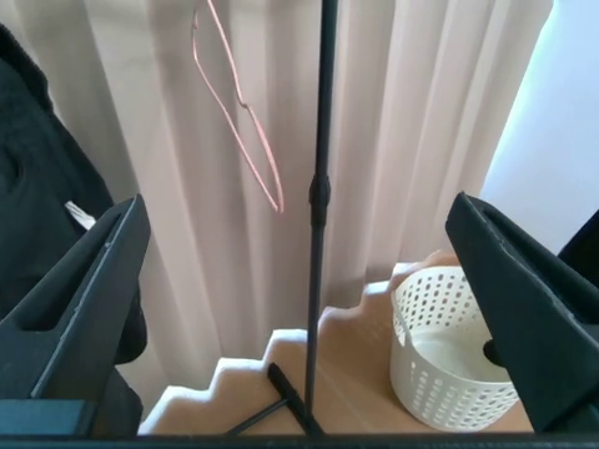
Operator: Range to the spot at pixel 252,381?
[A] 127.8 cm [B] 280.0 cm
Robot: [A] 127.8 cm
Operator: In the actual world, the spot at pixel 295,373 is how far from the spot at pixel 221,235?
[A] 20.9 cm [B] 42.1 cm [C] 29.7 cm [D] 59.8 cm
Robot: [D] 59.8 cm
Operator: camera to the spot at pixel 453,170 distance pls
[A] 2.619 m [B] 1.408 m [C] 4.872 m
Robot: [B] 1.408 m
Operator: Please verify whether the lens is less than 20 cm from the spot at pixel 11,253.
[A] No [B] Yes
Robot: [A] No
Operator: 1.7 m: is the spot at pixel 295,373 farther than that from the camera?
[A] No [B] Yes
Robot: [A] No
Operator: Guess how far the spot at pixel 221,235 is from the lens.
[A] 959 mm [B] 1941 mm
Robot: [A] 959 mm
